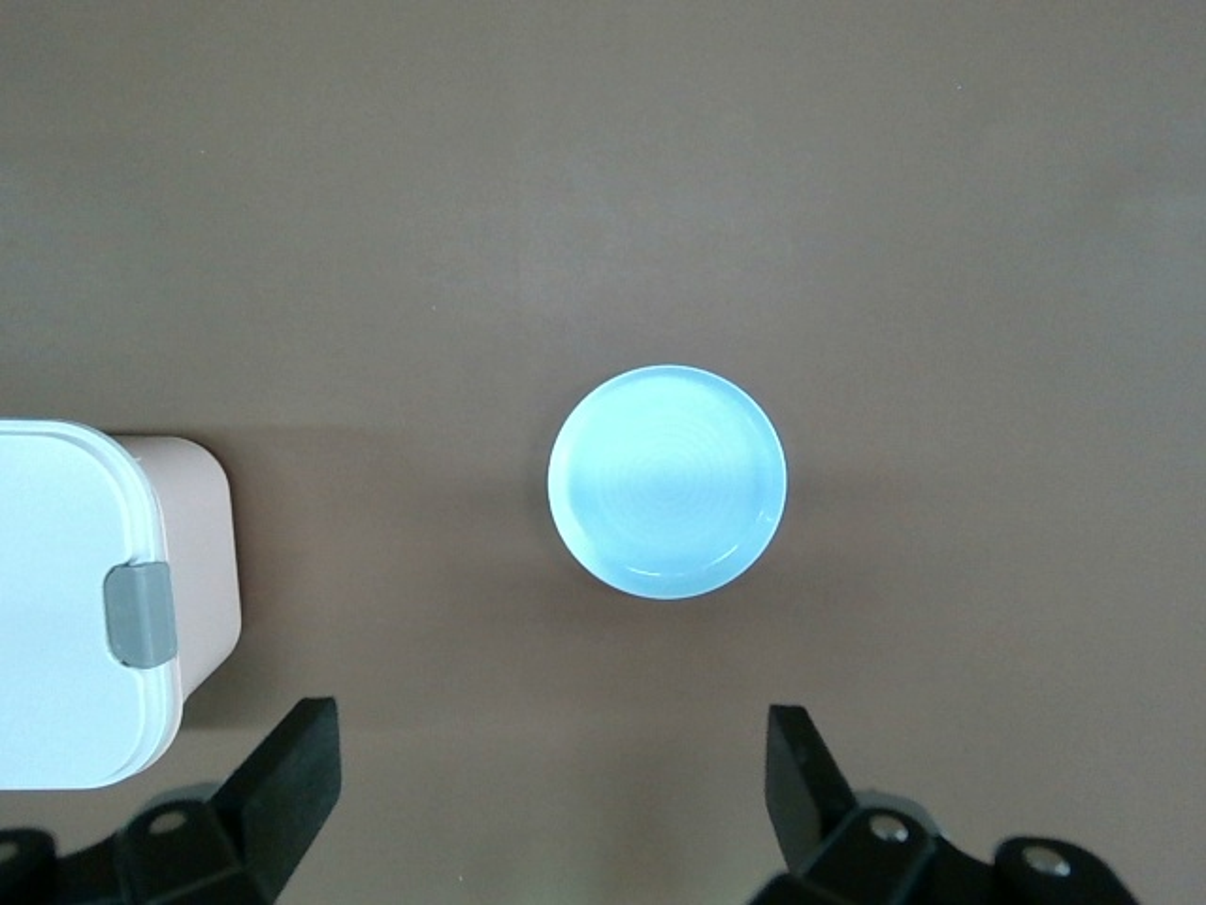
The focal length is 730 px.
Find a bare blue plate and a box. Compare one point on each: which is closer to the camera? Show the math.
Bare blue plate: pixel (668, 479), depth ≈ 57.9 cm
Box: pixel (76, 606), depth ≈ 44.0 cm
Compare the depths: 44.0 < 57.9
Closer to the camera: box
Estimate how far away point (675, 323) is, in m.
0.565
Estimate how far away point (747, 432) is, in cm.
57.0
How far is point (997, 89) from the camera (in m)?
0.534
